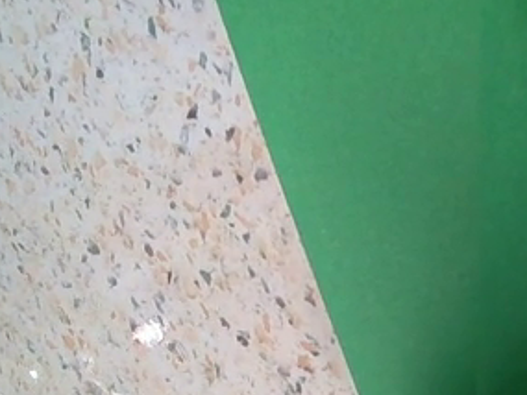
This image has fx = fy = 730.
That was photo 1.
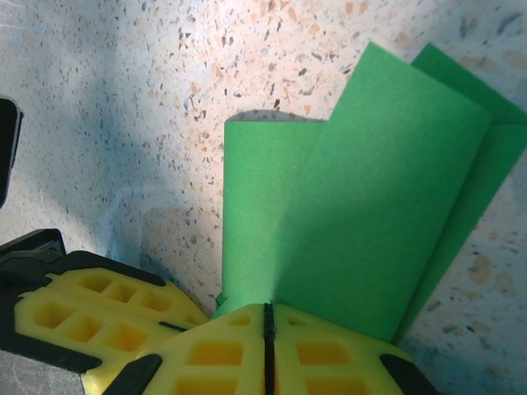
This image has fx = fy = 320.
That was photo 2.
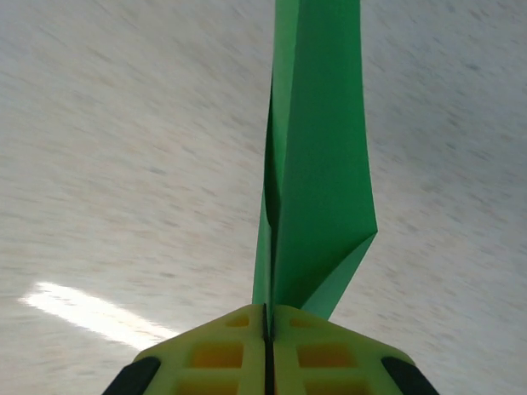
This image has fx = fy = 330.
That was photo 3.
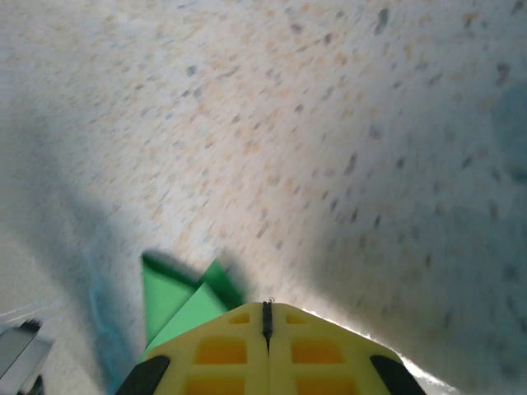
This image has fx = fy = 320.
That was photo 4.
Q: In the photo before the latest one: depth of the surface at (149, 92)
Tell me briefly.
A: 9.4 inches.
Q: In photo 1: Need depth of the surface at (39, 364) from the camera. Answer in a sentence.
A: The depth is 7.5 inches.
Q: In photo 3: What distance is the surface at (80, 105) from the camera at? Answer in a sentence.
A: It's 9.3 inches away.
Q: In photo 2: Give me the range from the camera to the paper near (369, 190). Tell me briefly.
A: Depth: 2.6 inches.
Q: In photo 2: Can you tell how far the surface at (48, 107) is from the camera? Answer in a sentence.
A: The surface at (48, 107) sits about 8.3 inches away.
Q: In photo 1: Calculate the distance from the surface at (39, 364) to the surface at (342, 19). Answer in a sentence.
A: It's about 5.4 inches.
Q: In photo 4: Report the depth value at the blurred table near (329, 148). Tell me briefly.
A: 3.5 inches.
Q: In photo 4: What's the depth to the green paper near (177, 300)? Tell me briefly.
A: Depth: 5.8 inches.
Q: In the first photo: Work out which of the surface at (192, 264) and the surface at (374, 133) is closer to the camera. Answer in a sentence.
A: It's the surface at (374, 133).
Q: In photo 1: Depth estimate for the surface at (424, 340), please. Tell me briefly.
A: About 3.6 inches.
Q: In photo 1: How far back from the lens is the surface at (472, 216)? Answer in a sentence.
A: I'd say 3.2 inches.
